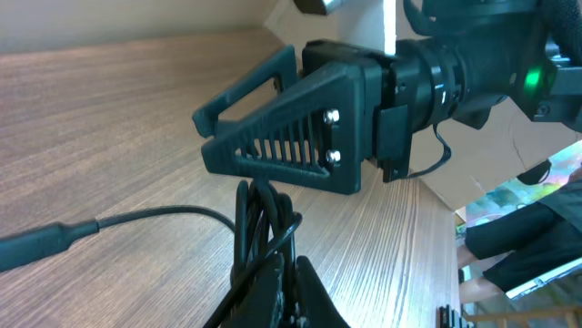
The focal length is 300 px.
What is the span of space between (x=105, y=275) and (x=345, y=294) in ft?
1.040

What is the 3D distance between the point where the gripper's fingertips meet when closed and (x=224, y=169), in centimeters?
6.5

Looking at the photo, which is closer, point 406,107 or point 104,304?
point 406,107

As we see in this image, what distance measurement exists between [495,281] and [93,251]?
200.1 centimetres

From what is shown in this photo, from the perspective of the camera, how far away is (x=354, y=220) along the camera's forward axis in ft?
1.836

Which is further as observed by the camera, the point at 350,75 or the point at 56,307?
the point at 56,307

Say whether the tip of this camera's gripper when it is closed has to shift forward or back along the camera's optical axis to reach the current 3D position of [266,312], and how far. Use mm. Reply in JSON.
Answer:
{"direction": "back", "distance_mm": 36}

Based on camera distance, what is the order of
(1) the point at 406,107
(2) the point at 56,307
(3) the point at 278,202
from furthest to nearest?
(2) the point at 56,307 → (1) the point at 406,107 → (3) the point at 278,202

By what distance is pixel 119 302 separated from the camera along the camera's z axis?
27.2 centimetres

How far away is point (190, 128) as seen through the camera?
0.455 meters

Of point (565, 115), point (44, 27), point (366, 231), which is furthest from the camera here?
point (366, 231)

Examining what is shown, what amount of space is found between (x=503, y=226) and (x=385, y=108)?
6.249ft

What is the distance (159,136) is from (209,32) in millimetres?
358

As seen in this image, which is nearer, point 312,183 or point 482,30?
point 312,183

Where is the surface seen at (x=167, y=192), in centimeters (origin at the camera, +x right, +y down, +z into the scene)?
(-15.5, 3.5, 36.9)

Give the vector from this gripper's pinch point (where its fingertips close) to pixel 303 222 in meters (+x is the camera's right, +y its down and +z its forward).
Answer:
(0.020, 0.060, 0.385)

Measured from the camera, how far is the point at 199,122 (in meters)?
0.186

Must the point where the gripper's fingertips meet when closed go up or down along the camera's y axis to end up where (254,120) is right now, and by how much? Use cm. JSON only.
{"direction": "up", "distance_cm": 5.4}

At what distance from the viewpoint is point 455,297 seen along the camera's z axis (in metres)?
0.609

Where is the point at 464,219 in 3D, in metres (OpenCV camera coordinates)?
(0.527, 0.166, 0.894)

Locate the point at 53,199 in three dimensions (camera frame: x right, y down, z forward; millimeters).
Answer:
(-237, 35, 290)

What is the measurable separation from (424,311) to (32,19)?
72.9cm

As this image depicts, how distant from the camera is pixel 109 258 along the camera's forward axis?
0.949ft

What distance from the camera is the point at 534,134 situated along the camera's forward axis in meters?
0.699

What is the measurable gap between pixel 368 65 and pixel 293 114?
4.0cm

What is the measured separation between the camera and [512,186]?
7.455ft

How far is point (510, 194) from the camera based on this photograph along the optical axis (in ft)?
7.412
